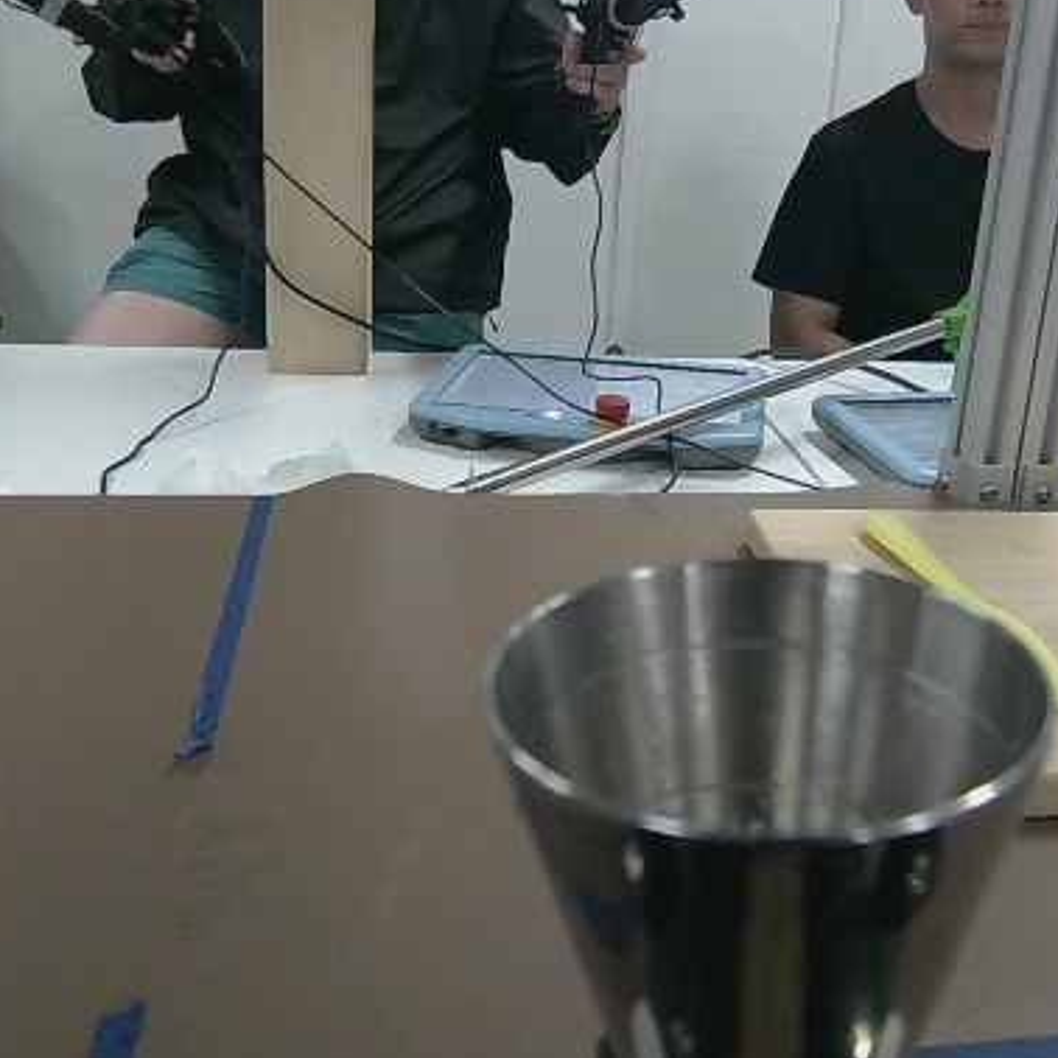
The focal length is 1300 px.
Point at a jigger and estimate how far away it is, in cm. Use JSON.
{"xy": [776, 759], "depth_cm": 15.3}
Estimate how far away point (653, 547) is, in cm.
63.8
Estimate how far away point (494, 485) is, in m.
0.92
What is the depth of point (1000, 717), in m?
0.13
